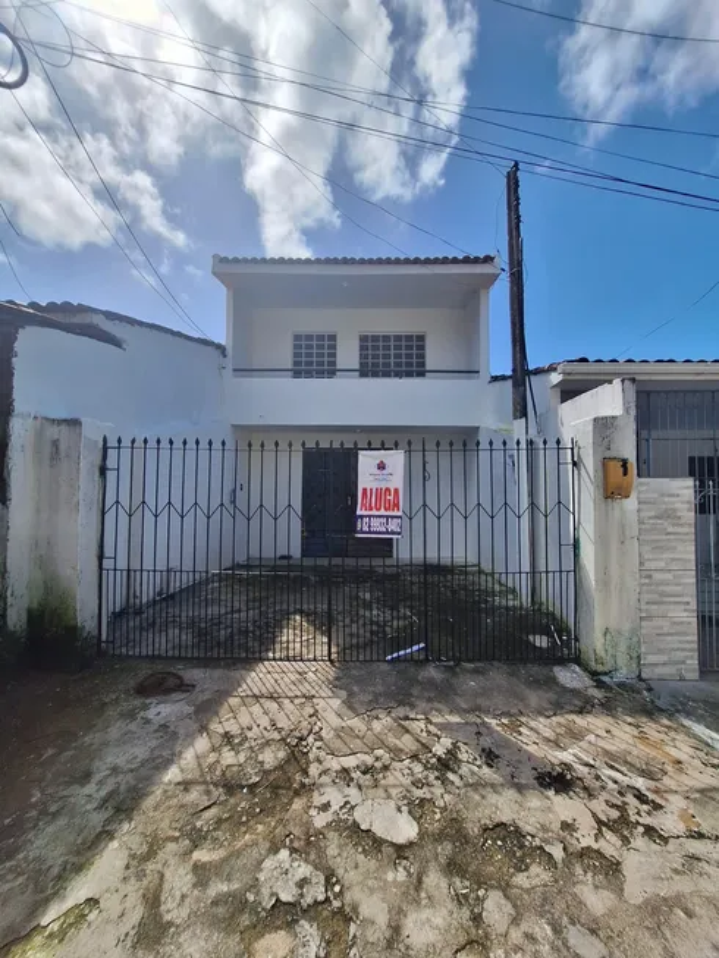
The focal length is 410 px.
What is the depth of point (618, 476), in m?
4.059
